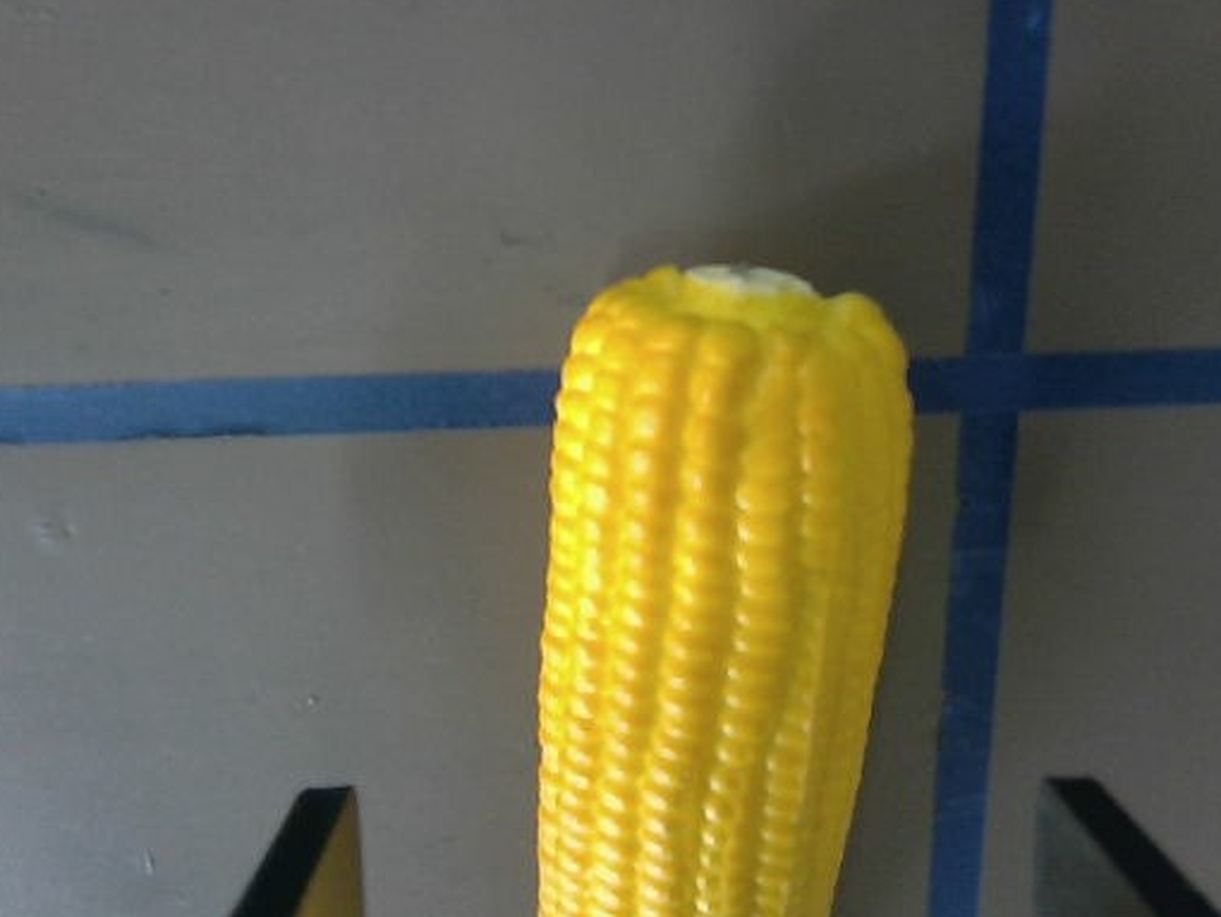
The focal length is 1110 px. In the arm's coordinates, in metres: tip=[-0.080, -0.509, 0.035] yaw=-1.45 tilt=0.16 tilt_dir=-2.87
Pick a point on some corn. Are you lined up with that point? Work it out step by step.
Corn: at (731, 432)
Where the gripper would land: (688, 808)
Error right in the picture ≈ 0.004 m
Error up in the picture ≈ 0.058 m
Picture right, in the arm's axes = (cos(yaw), sin(yaw)) = (cos(-1.45), sin(-1.45)) = (0.121, -0.993)
Picture up, in the arm's axes = (-sin(yaw), cos(yaw)) = (0.993, 0.121)
Move = error right × picture right + error up × picture up = 0.004 × (0.121, -0.993) + 0.058 × (0.993, 0.121) = (0.058, 0.003) m
Goal = tip + move = (-0.080, -0.509) + (0.058, 0.003) = (-0.022, -0.506) m
Distance to move = √(0.058² + 0.003²) = 0.058 m
Lined up (within 0.02 m)? 0.058 ≥ 0.02, so no
